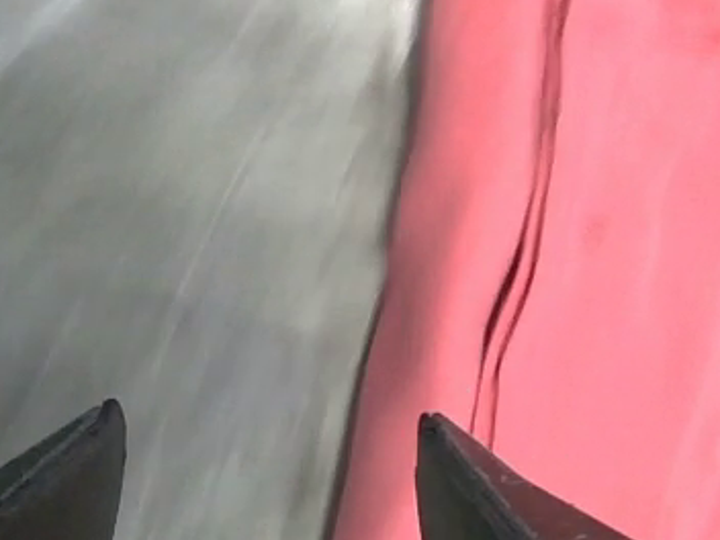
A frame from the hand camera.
Taking depth into account, pixel x=608, y=463 and pixel x=424, y=84 are 14.5 cm apart.
Comparing pixel x=549, y=252 with pixel x=635, y=467, the nearer to the camera is pixel x=549, y=252.
The camera's distance to pixel x=545, y=301 is greater than its distance to pixel x=181, y=324 by 5.8 cm.
Ranking pixel x=424, y=84 and pixel x=608, y=463 by depth, the farther comes out as pixel x=608, y=463.
